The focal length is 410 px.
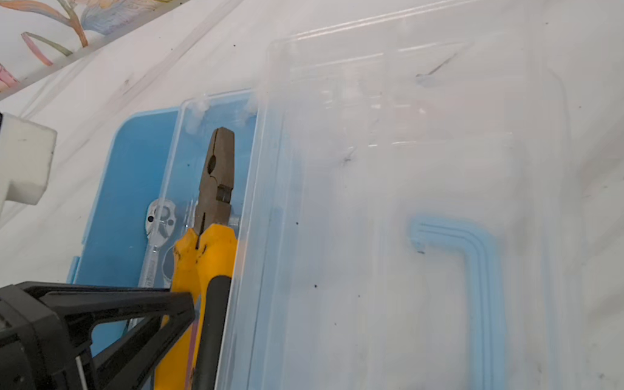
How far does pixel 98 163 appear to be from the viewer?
0.44m

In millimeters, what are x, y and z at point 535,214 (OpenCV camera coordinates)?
(138, 12, 271)

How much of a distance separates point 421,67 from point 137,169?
25.3 centimetres

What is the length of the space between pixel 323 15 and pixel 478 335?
0.29 meters

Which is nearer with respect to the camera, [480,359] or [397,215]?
[480,359]

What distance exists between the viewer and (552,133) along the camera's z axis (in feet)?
0.94

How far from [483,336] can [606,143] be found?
0.14 meters

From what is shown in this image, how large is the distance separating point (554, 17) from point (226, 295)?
0.30 metres

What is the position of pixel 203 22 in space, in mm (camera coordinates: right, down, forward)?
(-127, -184, 464)

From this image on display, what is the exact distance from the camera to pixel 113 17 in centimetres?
54.3

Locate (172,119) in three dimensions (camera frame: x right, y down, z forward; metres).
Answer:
(-0.116, -0.058, 0.329)

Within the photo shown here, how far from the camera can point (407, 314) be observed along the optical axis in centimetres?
27.2

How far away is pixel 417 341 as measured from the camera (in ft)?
0.86

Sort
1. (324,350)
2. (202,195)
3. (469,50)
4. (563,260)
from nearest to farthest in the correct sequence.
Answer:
(202,195) < (563,260) < (324,350) < (469,50)

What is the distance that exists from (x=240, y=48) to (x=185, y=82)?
70mm

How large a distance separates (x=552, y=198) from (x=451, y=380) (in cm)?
12.3

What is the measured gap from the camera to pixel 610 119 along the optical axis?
0.911 feet

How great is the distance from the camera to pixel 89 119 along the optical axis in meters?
0.48

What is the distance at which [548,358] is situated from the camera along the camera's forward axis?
239 mm

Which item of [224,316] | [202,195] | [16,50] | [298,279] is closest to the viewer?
[224,316]

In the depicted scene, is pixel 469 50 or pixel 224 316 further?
pixel 469 50

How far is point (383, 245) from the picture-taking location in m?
0.29

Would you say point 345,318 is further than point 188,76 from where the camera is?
No
